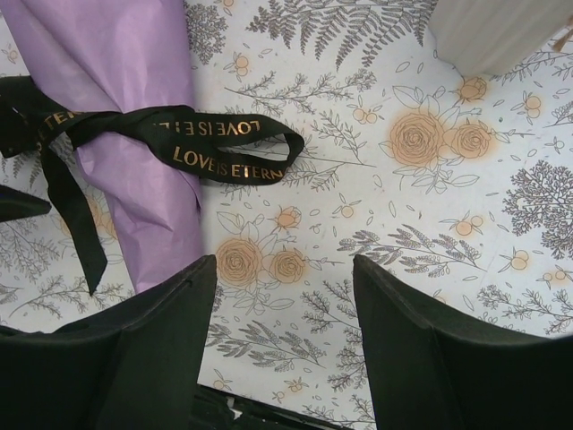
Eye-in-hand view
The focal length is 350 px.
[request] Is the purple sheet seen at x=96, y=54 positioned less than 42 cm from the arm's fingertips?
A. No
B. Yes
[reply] B. Yes
